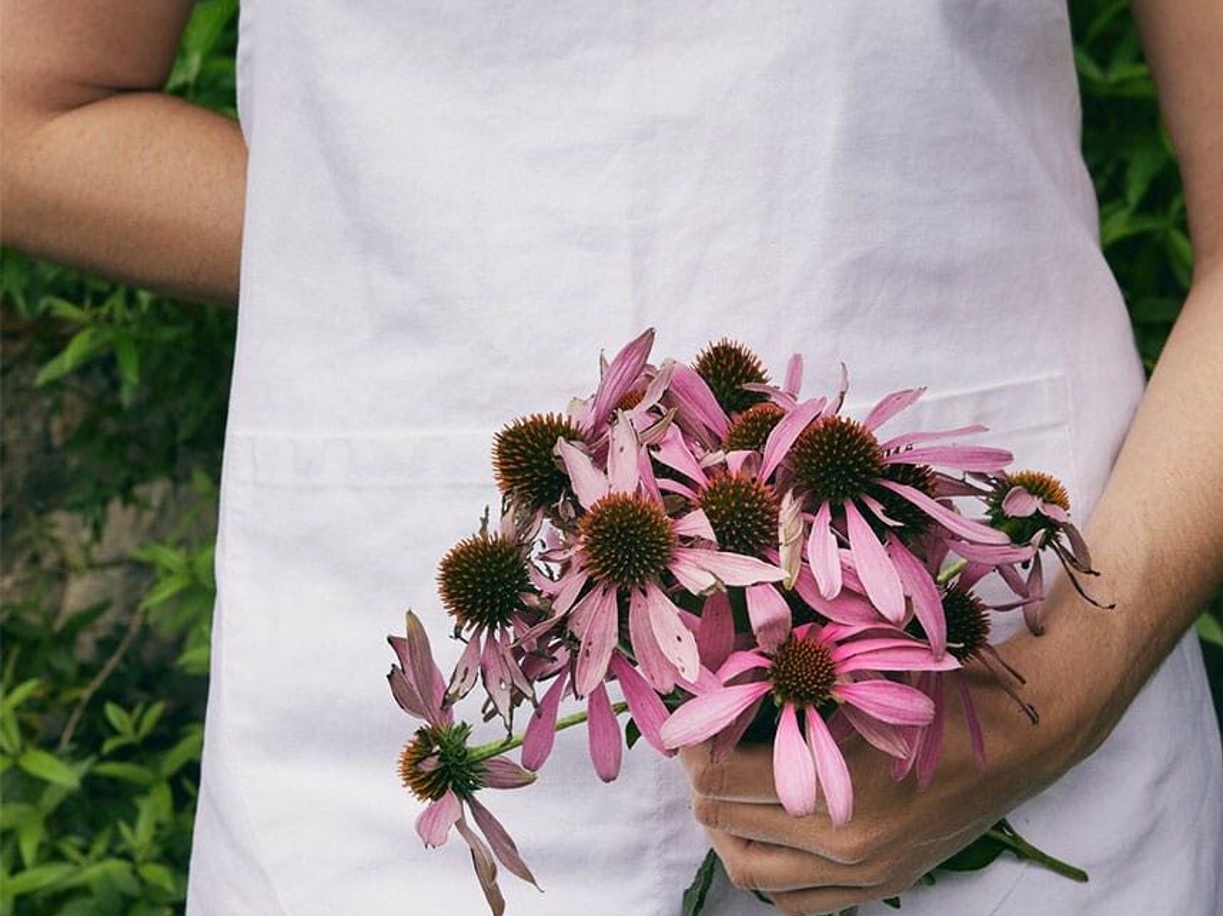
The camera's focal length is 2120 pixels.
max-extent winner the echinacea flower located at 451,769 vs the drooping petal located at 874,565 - The echinacea flower
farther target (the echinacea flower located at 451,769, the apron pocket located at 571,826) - The apron pocket
